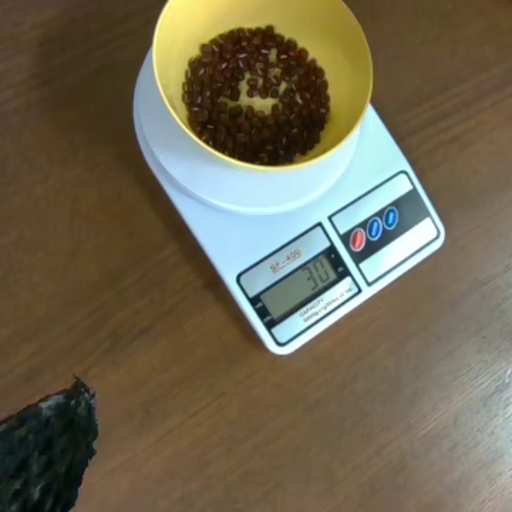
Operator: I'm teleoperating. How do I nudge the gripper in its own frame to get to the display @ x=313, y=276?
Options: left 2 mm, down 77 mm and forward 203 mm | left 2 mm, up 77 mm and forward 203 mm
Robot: left 2 mm, down 77 mm and forward 203 mm
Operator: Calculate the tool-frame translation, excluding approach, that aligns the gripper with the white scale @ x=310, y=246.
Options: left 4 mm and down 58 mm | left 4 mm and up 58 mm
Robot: left 4 mm and down 58 mm
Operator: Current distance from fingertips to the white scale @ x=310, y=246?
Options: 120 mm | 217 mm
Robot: 217 mm
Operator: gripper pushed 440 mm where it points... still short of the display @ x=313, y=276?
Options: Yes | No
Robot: No
